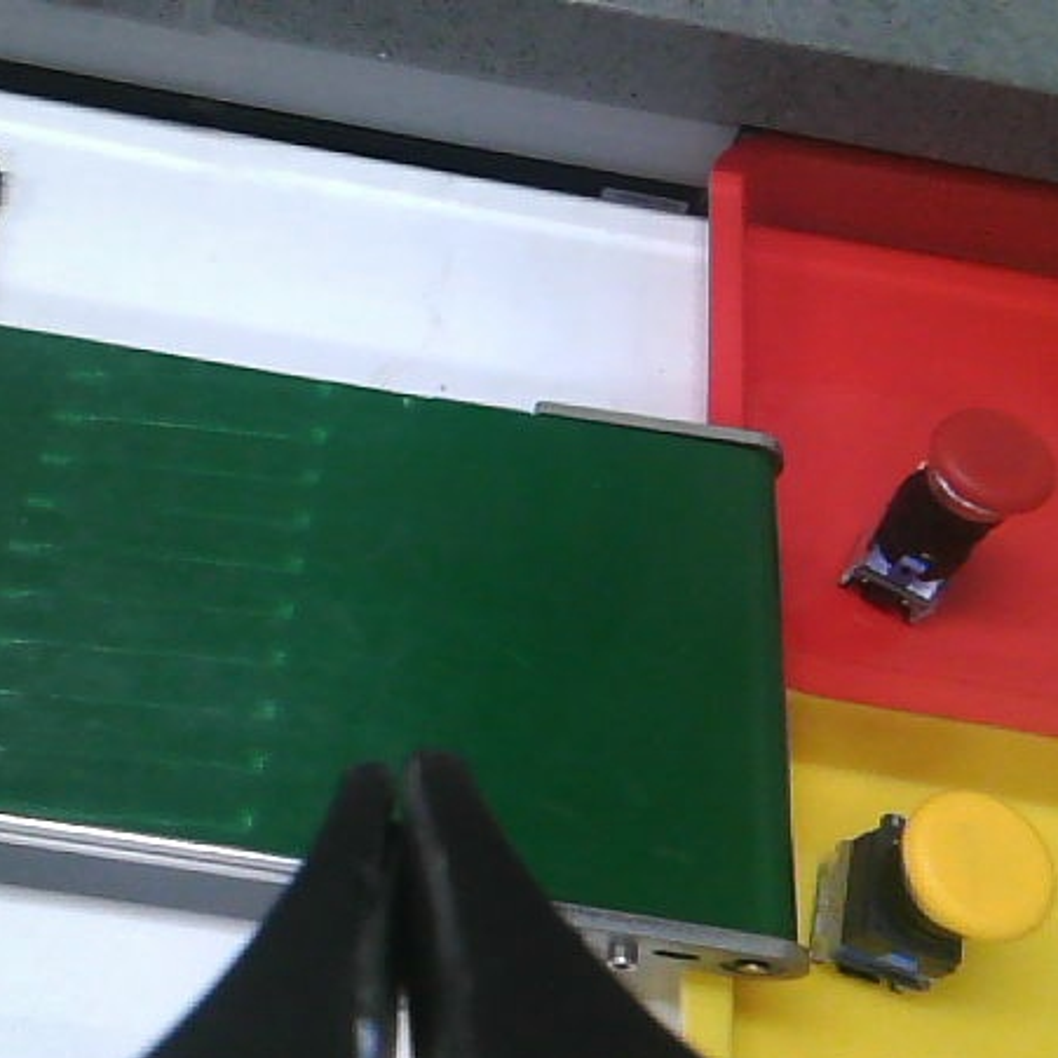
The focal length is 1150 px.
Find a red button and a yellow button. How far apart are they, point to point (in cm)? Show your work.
Red button: at (991, 458), depth ≈ 35.8 cm
Yellow button: at (979, 869), depth ≈ 29.0 cm
Gap in the image plane ≈ 11.3 cm
Depth gap = 35.8 - 29.0 = 6.8 cm
Total distance = sqrt(gap in the image plane^2 + depth gap^2) = sqrt(11.3^2 + 6.8^2) = 13.2 cm
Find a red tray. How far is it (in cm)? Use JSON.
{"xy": [890, 292], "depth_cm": 49.5}
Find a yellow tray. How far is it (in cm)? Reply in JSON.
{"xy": [1038, 1033], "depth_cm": 34.4}
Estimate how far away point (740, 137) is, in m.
0.47
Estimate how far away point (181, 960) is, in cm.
33.5
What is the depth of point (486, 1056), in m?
0.07
